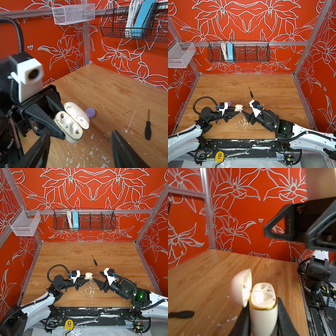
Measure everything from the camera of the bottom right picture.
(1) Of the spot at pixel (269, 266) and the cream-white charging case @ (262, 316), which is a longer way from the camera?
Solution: The spot at pixel (269, 266)
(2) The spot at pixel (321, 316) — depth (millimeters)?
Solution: 315 mm
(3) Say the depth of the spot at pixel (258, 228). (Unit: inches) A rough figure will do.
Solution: 29 in
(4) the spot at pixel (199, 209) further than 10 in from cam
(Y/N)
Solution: Y
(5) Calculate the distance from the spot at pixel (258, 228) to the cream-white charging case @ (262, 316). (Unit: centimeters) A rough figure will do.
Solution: 70 cm
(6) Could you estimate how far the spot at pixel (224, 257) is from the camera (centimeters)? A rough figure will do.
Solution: 72 cm
